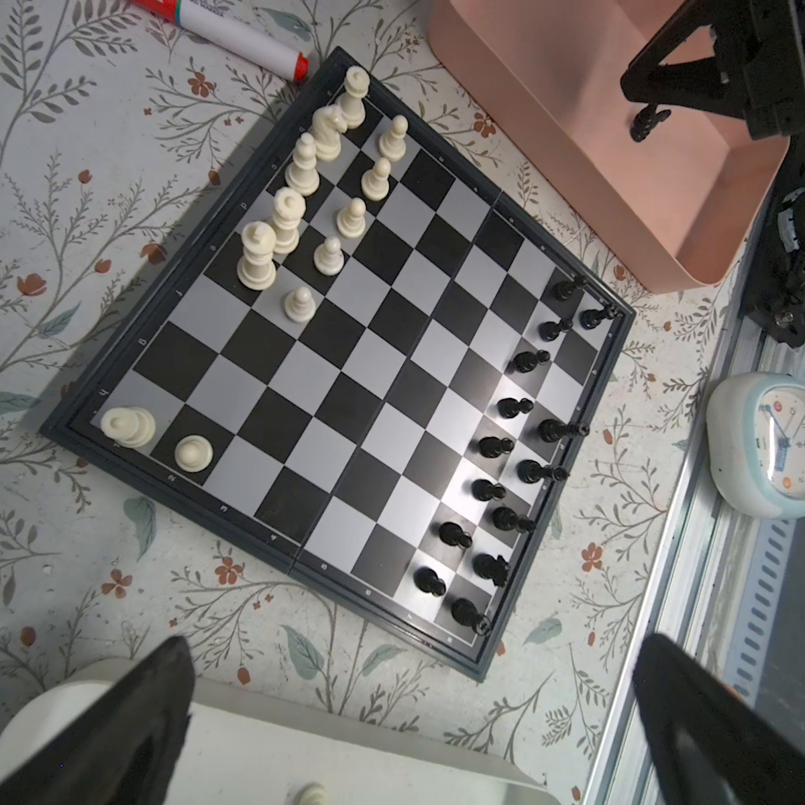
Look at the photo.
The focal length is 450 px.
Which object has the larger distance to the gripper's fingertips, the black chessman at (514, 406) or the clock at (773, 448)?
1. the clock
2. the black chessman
1.
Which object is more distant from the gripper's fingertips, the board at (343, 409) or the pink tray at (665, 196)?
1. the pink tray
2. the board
1.
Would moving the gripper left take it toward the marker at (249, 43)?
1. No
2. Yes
2.
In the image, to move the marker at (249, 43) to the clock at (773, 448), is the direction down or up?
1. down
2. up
1.
